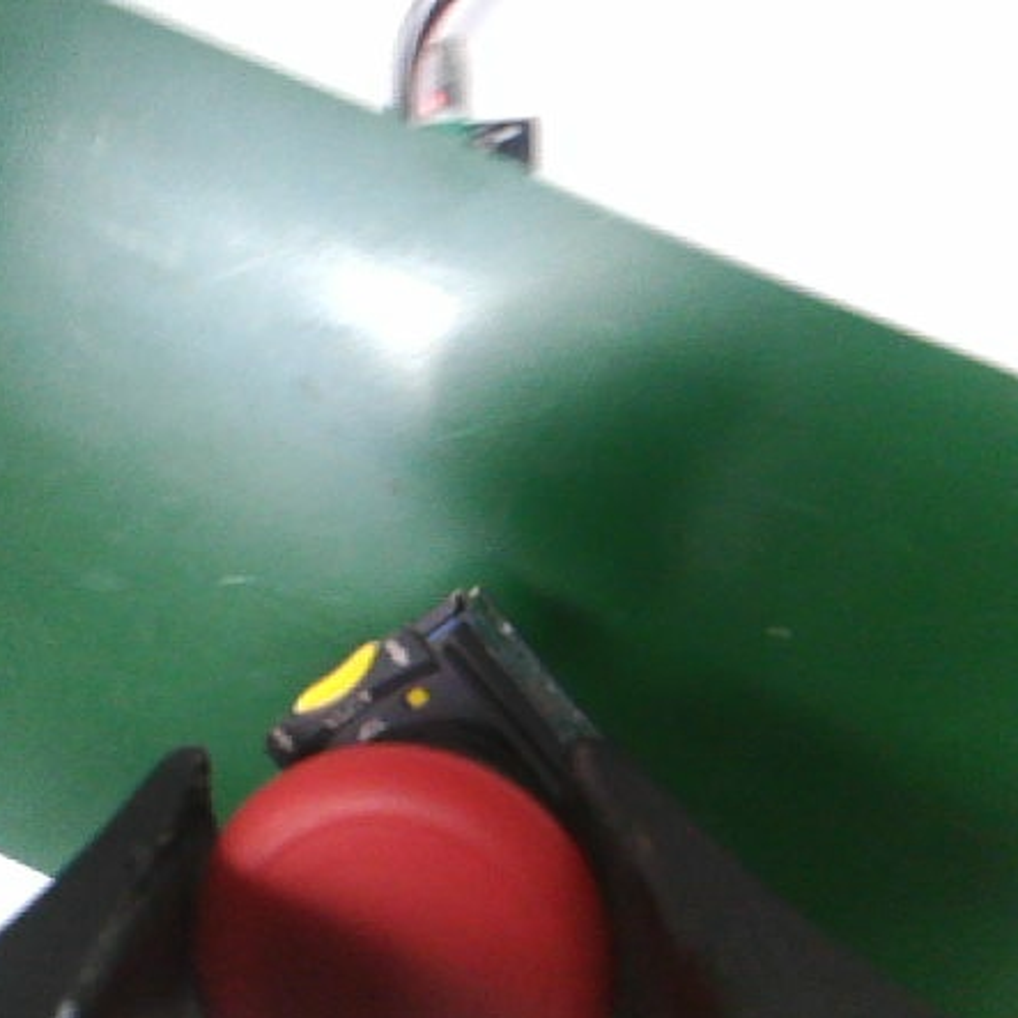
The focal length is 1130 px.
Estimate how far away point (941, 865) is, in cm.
19.2
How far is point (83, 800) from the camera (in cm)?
21.0
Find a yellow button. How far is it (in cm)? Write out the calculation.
Location: (343, 679)
Edge pixels: (298, 714), (378, 651)
Apparent span = √((378 − 298)² + (714 − 651)²) = 102 px
Physical span ≈ 1.1 cm
Distance = focal length × physical span ÷ apparent span = 1130 × 1.1 ÷ 102 = 12.2 cm
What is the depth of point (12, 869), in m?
0.289
